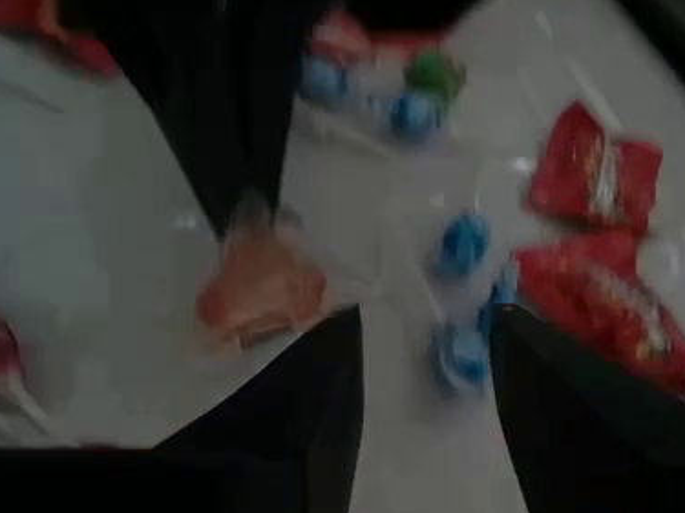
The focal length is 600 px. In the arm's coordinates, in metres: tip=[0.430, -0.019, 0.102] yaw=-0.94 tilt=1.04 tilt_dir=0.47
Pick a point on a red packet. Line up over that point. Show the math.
Red packet: pixel (596, 176)
Spot straight below the gripper: (319, 484)
Gap right in the image ≈ 0.136 m
Gap up in the image ≈ 0.161 m
Image right, in the arm's axes = (cos(yaw), sin(yaw)) = (cos(-0.94), sin(-0.94)) = (0.590, -0.808)
Image up, in the arm's axes = (-sin(yaw), cos(yaw)) = (0.808, 0.590)
Move = gap right × image right + gap up × image up = 0.136 × (0.590, -0.808) + 0.161 × (0.808, 0.590) = (0.210, -0.015) m
Target = tip + move = (0.430, -0.019) + (0.210, -0.015) = (0.640, -0.034) m
Distance to move = √(0.210² + (-0.015)²) = 0.211 m
Lined up already (within 0.02 m)? 0.211 ≥ 0.02, so no
